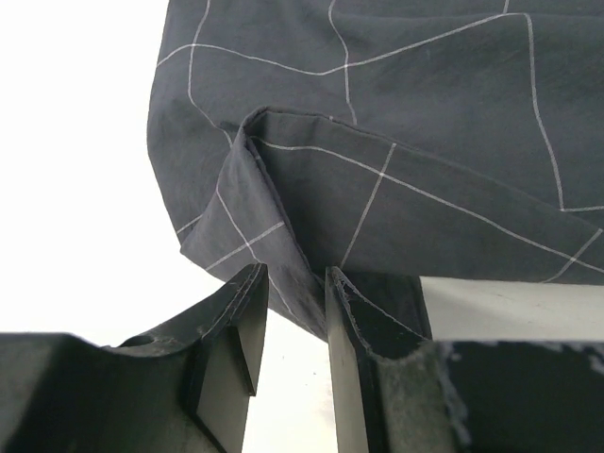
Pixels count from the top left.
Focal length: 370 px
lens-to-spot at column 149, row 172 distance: 260 mm
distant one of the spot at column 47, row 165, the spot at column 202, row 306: the spot at column 47, row 165
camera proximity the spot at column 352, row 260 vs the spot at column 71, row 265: the spot at column 352, row 260
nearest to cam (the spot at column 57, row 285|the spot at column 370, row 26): the spot at column 370, row 26
